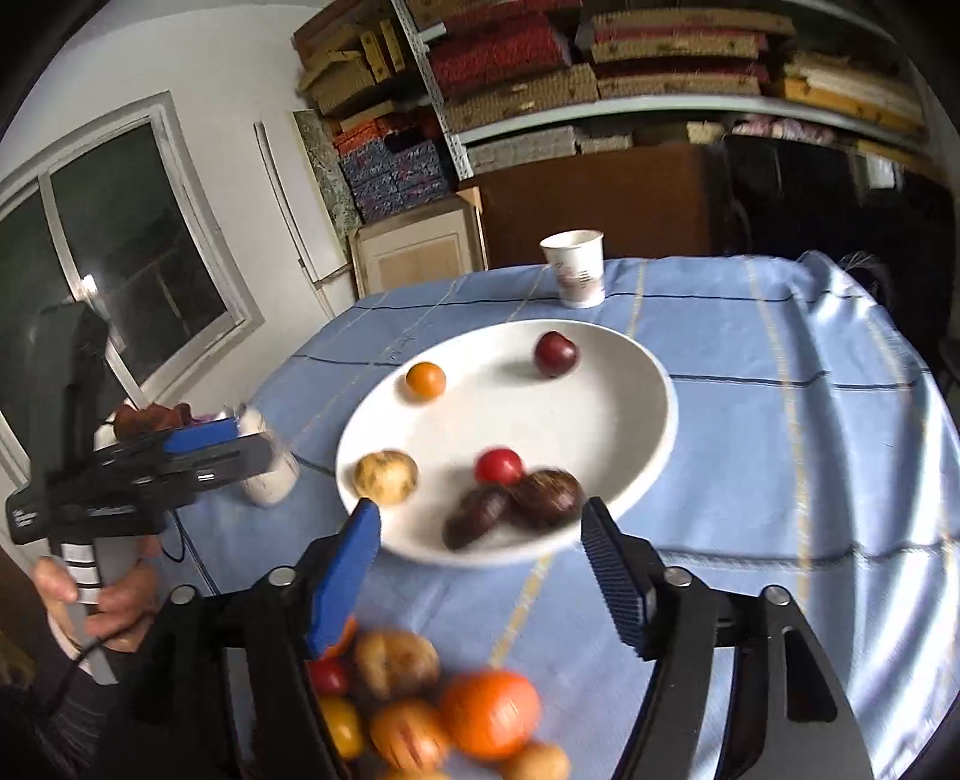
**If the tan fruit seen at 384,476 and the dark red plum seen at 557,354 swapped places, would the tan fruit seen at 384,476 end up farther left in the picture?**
no

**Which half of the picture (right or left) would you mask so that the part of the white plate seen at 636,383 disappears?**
right

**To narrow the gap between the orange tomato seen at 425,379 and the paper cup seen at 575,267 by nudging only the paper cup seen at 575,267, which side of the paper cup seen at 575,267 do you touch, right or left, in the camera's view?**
right

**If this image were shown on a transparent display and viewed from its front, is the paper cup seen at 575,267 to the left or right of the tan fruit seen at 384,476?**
right

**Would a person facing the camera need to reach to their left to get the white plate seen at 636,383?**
yes

